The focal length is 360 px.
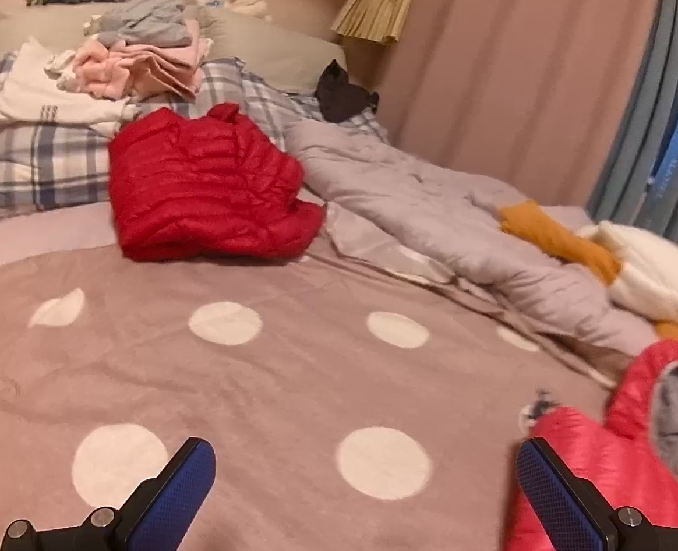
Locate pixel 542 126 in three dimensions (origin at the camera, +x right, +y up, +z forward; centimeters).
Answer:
(72.7, 59.2, 110.5)

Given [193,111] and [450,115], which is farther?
[450,115]

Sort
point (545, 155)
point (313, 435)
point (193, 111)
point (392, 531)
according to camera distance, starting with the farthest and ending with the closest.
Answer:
1. point (545, 155)
2. point (193, 111)
3. point (313, 435)
4. point (392, 531)

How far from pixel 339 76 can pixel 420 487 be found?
4.040ft

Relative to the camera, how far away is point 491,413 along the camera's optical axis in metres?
0.30

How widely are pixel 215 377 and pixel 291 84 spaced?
1077 mm

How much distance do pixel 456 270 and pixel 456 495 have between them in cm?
42.1

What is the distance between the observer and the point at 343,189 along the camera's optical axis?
730mm

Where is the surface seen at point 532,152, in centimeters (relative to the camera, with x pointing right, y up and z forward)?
(70.1, 49.0, 115.5)

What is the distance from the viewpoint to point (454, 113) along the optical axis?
1303mm

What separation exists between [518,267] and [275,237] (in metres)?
0.37

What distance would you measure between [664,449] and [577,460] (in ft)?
0.80

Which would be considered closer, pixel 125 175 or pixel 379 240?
pixel 125 175

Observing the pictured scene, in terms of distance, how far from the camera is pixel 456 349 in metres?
0.39

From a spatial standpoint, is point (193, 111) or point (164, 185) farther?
point (193, 111)

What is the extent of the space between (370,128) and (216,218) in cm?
94.6

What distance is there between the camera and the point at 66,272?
0.34 m

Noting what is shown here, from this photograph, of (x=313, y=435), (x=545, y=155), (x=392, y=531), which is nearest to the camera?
(x=392, y=531)

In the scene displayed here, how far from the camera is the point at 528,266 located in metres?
0.51

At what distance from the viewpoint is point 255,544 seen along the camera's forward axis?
155 millimetres

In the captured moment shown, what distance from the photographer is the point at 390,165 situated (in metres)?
0.93

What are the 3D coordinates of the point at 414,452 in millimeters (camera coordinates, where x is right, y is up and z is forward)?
(56, -133, 244)

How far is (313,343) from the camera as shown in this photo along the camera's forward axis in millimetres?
336
